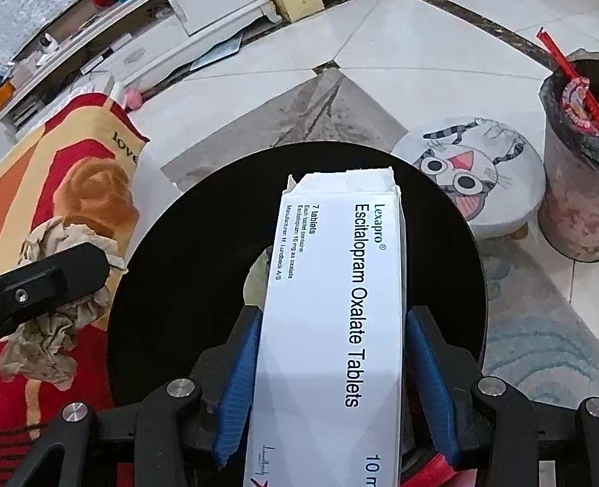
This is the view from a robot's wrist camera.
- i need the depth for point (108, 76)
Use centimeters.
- About 49.6 centimeters from the camera.
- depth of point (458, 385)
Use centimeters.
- About 7.8 centimeters from the camera.
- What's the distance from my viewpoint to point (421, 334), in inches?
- It's about 3.9 inches away.
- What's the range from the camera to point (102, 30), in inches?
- The depth is 52.8 inches.
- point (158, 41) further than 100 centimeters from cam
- yes
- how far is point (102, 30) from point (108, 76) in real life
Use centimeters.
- I'd say 127.2 centimeters.
